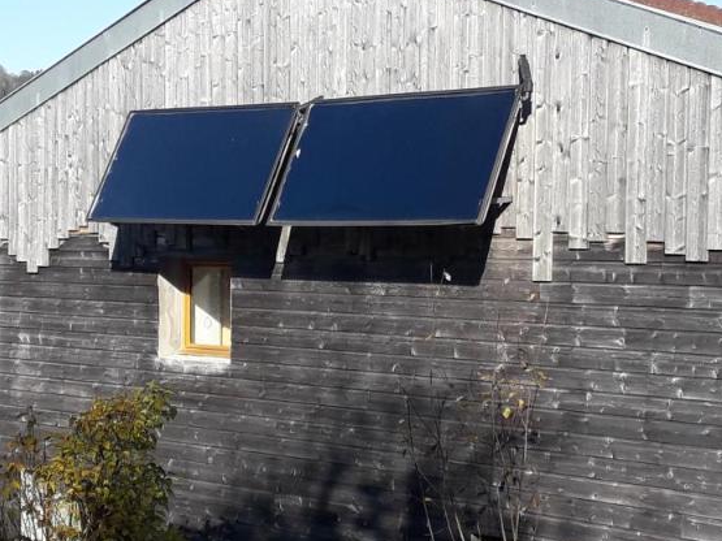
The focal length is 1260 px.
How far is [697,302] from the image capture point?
9.30m

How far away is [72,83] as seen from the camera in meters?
13.3

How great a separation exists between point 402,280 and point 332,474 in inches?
74.0

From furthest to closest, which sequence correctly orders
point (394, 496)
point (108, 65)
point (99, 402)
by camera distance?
point (108, 65) > point (394, 496) > point (99, 402)

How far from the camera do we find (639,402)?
958 cm

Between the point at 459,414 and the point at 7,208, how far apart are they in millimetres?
6081

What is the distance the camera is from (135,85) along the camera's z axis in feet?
42.0

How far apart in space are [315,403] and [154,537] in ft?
8.84

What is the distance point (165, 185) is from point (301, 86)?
156cm

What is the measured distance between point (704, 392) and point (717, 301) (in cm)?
68

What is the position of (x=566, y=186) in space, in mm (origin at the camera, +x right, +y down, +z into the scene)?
(1628, -664, 10028)

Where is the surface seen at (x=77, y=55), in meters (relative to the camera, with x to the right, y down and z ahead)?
(-2.98, -2.26, 13.25)

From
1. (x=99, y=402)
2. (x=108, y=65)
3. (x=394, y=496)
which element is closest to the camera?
(x=99, y=402)

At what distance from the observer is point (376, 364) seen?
36.2ft

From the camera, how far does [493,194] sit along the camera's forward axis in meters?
10.1

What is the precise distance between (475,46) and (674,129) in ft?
6.42

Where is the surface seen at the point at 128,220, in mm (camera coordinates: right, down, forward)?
(-2179, -468, 11763)

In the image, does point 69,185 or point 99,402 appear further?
point 69,185

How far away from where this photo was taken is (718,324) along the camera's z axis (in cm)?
921

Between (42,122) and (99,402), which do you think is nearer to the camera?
(99,402)

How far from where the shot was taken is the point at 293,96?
11.7m

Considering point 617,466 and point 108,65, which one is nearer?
point 617,466

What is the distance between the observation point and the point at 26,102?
13664mm
